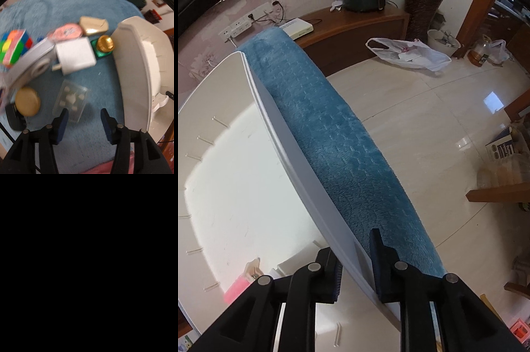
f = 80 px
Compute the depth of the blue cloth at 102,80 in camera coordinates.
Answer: 16.4 cm
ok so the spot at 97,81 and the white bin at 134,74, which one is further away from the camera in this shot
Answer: the spot at 97,81
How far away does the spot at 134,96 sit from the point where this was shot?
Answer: 12.2 cm
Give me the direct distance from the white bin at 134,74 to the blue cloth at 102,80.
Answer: 6.8 cm
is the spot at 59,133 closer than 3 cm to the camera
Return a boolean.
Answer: false
